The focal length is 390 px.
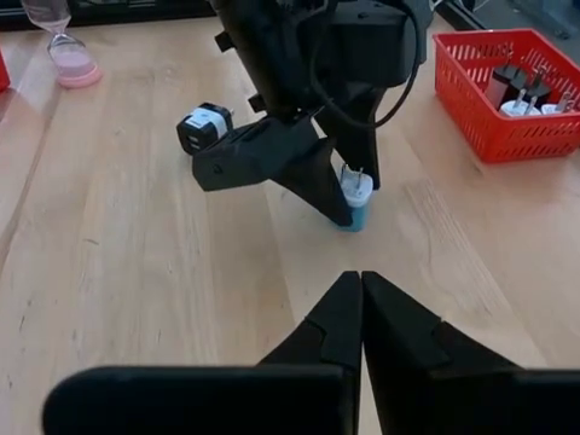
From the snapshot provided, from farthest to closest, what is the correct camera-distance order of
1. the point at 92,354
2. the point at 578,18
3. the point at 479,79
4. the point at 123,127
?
1. the point at 578,18
2. the point at 479,79
3. the point at 123,127
4. the point at 92,354

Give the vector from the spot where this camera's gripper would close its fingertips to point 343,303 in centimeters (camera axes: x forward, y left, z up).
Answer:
(-2.7, 0.8, 0.1)

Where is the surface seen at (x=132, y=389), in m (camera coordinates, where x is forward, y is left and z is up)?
(0.035, 0.014, -0.015)

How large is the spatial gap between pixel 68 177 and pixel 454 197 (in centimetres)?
32.4

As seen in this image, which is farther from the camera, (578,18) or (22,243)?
(578,18)

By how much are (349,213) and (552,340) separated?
0.498 ft

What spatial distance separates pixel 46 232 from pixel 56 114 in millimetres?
162

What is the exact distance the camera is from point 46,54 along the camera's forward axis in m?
0.49

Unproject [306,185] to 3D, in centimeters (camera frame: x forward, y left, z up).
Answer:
(25.0, -1.1, 2.0)

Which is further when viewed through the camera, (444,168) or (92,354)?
(444,168)

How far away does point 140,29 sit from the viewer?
0.53 meters

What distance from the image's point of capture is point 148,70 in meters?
0.46

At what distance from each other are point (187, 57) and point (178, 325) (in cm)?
35.1

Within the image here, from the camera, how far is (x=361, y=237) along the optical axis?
0.29m

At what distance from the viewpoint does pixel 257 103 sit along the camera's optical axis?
0.26m

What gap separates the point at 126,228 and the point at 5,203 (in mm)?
106

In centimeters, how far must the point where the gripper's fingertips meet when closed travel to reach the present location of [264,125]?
12.5

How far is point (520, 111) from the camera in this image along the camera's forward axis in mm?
324

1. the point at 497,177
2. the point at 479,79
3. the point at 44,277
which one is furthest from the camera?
the point at 479,79

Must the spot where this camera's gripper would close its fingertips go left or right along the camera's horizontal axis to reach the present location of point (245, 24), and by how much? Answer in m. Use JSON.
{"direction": "left", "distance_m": 0.043}

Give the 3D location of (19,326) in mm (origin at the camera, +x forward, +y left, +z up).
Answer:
(252, 166, -67)

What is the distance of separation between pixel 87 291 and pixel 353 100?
0.705ft

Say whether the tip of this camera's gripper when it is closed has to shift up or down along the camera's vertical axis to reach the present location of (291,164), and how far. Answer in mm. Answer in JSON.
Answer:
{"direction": "up", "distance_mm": 50}

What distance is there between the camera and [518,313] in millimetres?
241

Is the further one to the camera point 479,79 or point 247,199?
point 479,79

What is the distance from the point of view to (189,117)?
1.113 feet

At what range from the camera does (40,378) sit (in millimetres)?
230
